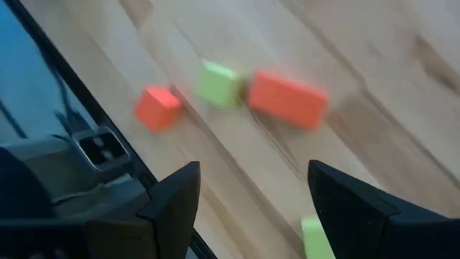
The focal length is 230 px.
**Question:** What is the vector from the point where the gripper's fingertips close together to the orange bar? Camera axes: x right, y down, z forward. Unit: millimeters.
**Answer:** 32, -43, 79

